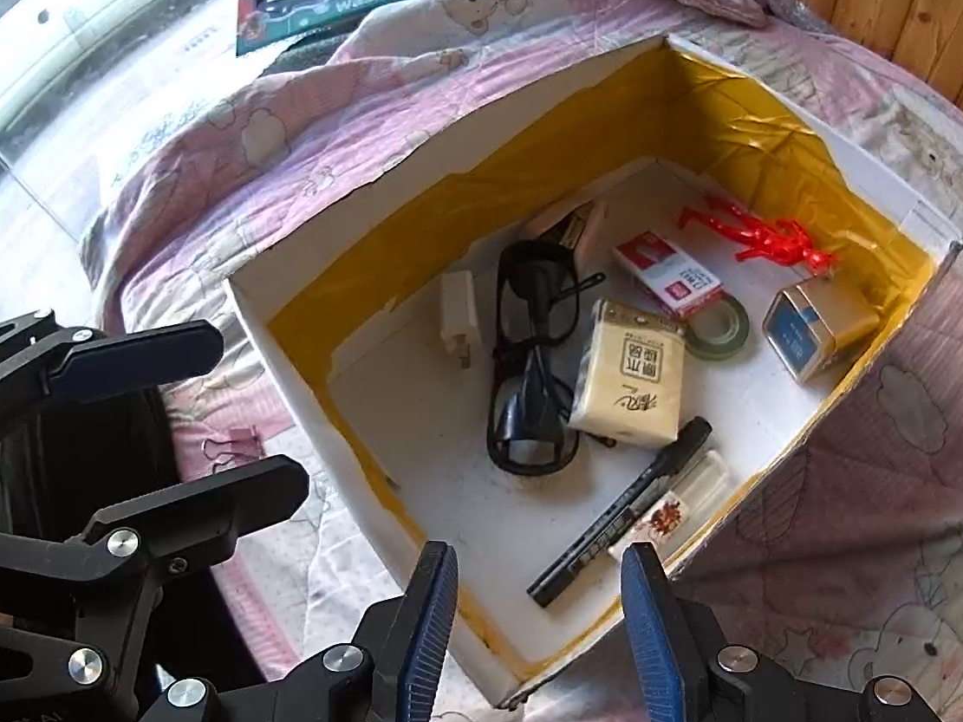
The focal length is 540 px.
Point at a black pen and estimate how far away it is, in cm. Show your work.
Position in the image: (672, 459)
Edges: (536, 602), (708, 423)
Span in pixels = √((708 − 536)² + (602 − 423)²) = 248 px
Actual span ≈ 13.8 cm
Distance = focal length × actual span ÷ span in pixels = 540 × 13.8 ÷ 248 = 30.0 cm
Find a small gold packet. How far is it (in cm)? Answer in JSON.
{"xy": [634, 358], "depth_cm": 27.9}
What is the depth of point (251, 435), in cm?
31.9
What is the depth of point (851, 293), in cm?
27.5
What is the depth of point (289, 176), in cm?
41.9
